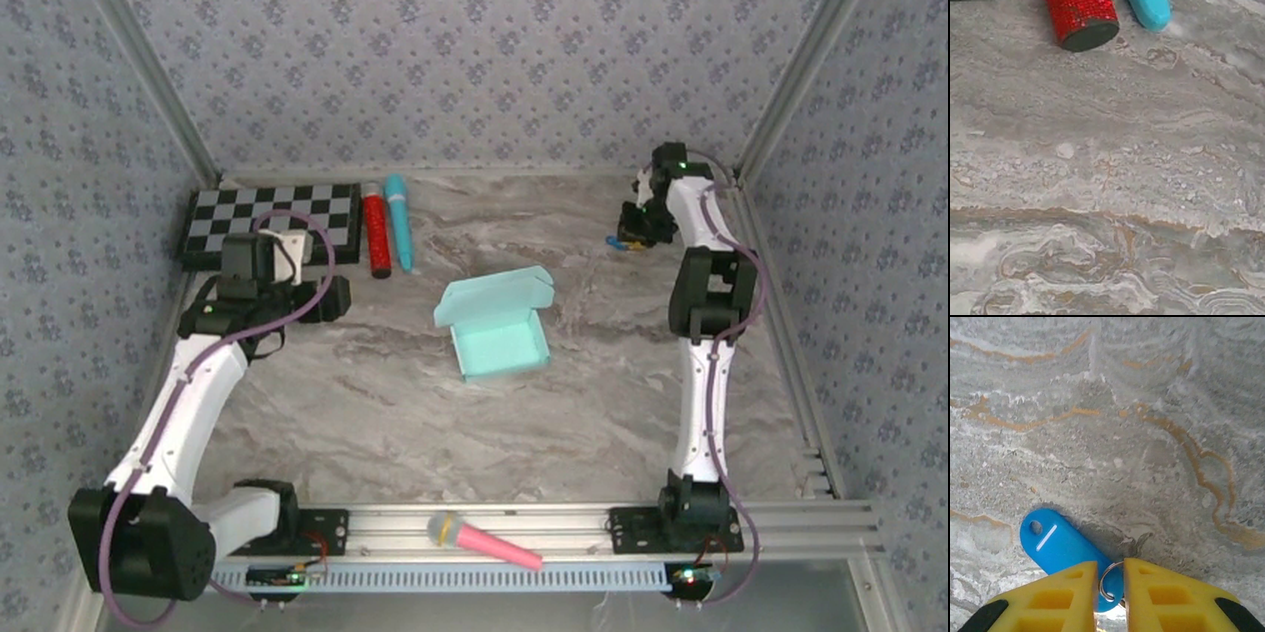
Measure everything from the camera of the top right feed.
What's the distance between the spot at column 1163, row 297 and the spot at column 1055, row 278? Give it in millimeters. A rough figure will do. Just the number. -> 64
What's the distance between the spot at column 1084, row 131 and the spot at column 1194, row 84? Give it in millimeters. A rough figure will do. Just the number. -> 84
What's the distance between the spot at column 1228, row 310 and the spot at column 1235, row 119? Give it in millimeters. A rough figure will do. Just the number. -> 122
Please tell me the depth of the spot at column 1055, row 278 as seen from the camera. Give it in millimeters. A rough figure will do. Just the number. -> 278
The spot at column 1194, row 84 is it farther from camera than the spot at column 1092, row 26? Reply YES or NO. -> YES.
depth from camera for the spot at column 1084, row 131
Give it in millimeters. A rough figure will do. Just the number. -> 304
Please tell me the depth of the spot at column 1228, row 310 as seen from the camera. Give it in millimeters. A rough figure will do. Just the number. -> 299
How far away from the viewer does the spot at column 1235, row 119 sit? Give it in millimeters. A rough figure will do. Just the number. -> 334
